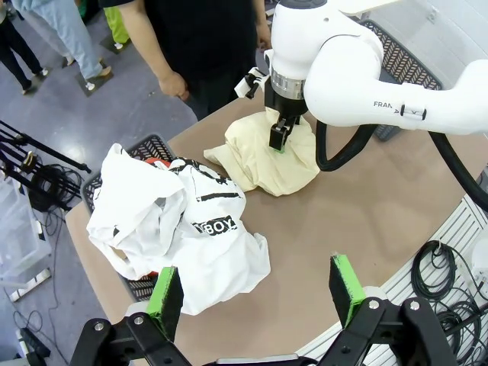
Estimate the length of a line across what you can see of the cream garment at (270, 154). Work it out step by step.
Physical size ≈ 21.5 cm
Edge pixels: (236, 120), (303, 187)
Size in pixels = √((303 − 236)² + (187 − 120)²) = 95 px
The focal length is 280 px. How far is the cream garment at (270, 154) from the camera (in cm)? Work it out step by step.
Depth = focal length × physical size ÷ size in pixels = 280 × 21.5 ÷ 95 = 63.4 cm
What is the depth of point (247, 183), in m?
0.620
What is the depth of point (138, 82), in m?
1.899
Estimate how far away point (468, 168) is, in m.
0.604
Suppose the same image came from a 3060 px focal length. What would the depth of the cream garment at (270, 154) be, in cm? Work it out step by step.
Depth = focal length × physical size ÷ size in pixels = 3060 × 21.5 ÷ 95 = 692.5 cm
